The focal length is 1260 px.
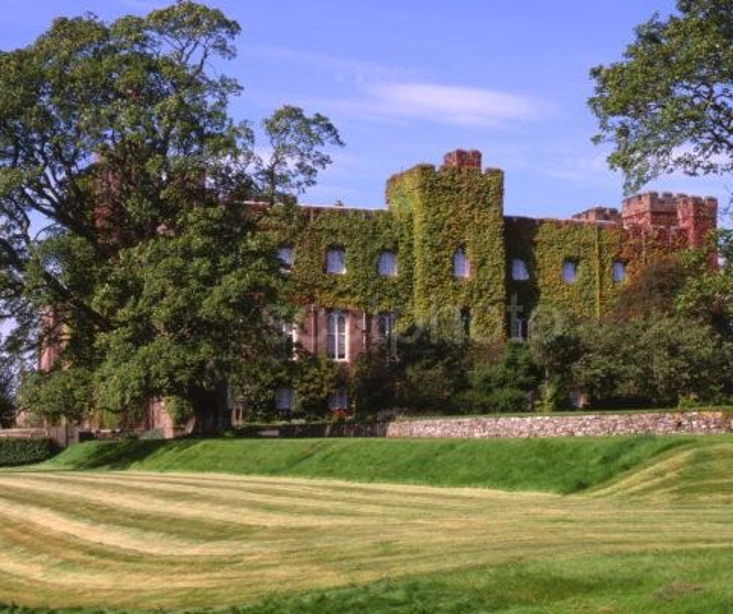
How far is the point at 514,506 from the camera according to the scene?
2220 centimetres

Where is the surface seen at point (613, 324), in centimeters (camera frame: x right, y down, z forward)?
(1026, 72, 5191)

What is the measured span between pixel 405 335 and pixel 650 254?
55.9ft

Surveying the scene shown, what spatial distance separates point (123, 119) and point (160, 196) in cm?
292

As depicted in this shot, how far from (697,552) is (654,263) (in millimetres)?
48320

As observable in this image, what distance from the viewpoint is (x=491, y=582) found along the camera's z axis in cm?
1311

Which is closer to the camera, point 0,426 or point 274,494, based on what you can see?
point 274,494

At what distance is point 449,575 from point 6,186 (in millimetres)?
32430

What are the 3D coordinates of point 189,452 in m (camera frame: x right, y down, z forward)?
(-5.84, 4.80, 41.74)

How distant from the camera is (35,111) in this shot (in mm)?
44078

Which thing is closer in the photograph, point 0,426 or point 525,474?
point 525,474

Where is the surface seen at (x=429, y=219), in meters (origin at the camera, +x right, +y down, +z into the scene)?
(3.13, -4.33, 62.34)

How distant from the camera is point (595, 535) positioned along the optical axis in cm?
1576

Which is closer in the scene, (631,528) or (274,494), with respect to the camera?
(631,528)

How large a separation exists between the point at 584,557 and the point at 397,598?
2.19m

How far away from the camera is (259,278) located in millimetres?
41893

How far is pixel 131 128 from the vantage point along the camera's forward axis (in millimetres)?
43571

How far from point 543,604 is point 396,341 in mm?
44260

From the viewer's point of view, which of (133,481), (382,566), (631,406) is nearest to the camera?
(382,566)

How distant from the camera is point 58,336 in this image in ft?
154

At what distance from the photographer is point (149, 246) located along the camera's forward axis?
43.0 metres

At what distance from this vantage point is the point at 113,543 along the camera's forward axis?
21363mm

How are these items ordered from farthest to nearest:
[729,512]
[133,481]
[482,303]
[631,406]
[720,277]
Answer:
[482,303] → [631,406] → [133,481] → [720,277] → [729,512]
